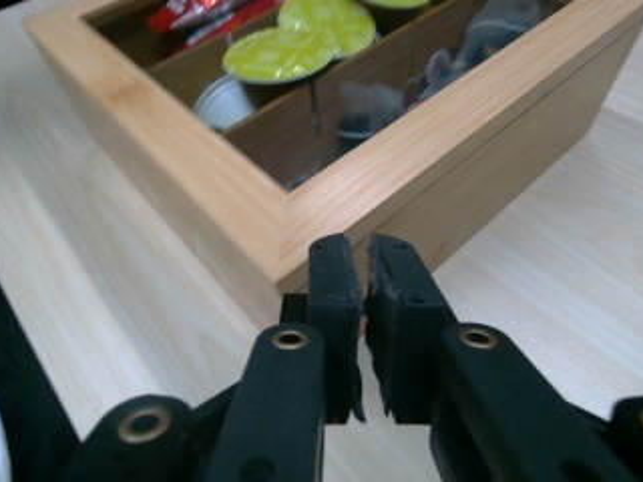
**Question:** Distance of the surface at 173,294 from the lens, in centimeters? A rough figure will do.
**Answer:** 22

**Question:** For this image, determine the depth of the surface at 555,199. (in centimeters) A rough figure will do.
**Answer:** 24

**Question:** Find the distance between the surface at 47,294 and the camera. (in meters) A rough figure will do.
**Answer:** 0.23

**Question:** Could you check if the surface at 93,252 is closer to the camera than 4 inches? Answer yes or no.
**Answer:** no

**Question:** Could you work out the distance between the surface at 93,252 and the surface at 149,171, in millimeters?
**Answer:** 93

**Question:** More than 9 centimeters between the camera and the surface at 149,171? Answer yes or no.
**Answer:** yes

